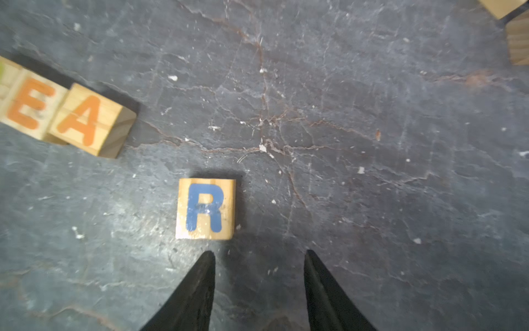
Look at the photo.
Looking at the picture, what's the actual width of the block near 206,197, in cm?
Best guess: 3.0 cm.
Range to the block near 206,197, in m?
Close to 0.100 m.
